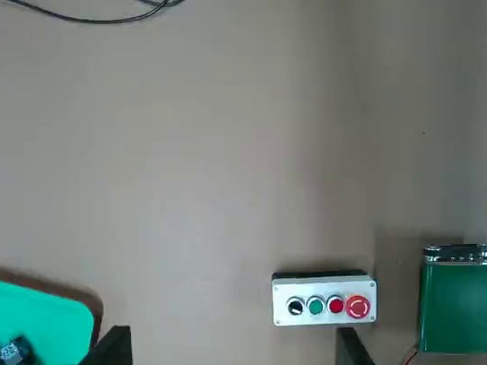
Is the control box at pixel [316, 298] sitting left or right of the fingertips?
right

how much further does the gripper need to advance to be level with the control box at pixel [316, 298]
approx. 0.398 m

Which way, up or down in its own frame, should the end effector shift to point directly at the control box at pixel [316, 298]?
down

